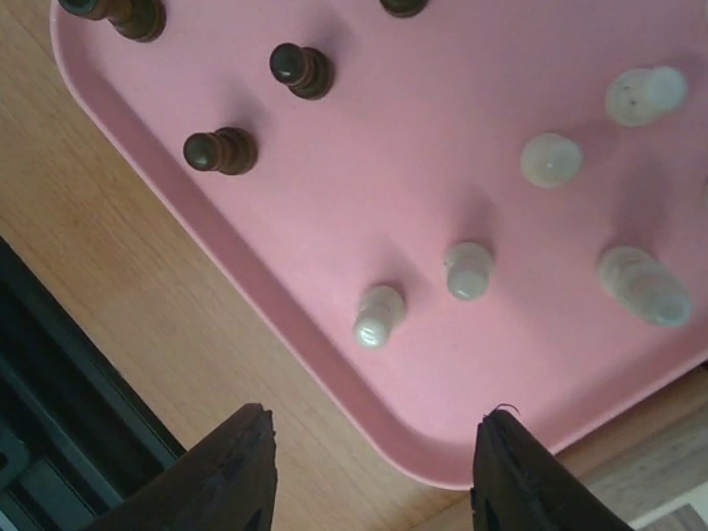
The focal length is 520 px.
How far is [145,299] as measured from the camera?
0.199 m

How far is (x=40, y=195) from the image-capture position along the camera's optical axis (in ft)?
0.653

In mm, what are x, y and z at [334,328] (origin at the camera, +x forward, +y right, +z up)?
(182, -7, -22)

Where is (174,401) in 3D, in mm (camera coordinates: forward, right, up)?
(206, -70, -53)

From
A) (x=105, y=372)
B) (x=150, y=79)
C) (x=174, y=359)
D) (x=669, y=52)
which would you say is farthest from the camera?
(x=105, y=372)

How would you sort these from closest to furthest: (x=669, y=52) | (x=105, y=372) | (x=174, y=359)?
(x=669, y=52) → (x=174, y=359) → (x=105, y=372)

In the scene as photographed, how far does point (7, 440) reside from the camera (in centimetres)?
22.0

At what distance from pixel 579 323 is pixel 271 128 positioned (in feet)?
0.391

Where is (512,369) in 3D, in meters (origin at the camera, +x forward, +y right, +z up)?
(0.171, 0.053, -0.035)

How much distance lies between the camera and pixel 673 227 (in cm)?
15.1

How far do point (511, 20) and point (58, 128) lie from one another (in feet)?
0.534

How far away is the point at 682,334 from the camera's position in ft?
0.507

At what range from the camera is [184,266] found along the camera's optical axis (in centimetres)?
19.2

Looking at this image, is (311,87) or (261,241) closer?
(311,87)

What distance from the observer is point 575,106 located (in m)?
0.150

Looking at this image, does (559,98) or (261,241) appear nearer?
(559,98)

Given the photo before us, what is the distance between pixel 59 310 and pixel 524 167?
0.192 m

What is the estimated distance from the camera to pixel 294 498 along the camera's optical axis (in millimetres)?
204

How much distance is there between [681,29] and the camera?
140 mm

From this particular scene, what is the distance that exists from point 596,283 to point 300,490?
134 mm

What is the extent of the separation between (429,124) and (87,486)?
20.9cm

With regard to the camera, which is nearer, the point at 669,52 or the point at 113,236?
the point at 669,52

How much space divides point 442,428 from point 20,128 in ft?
0.626
